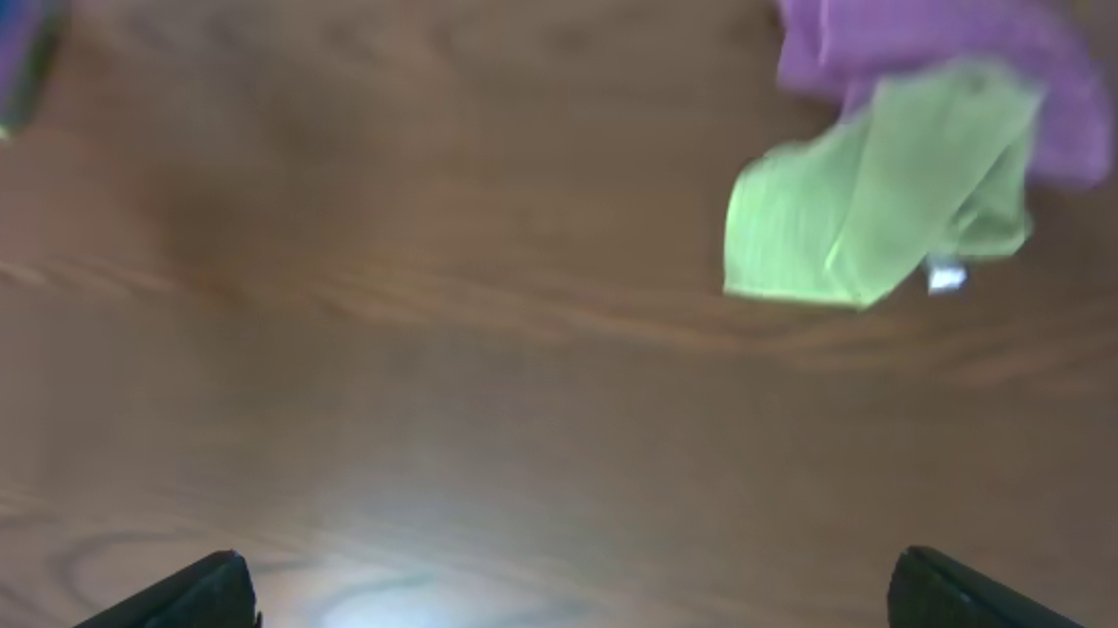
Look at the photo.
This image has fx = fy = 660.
On screen, must the purple cloth at x=864, y=37 move down or up to reach the green cloth at x=900, y=190?
Answer:
down
Is the width of the green cloth at x=900, y=190 shorter than 0.05 metres? (Y/N)
Answer:
N
Tell me: right or left, which way does the purple cloth at x=864, y=37 have to move to be centred across the width of the photo?
Answer:
left
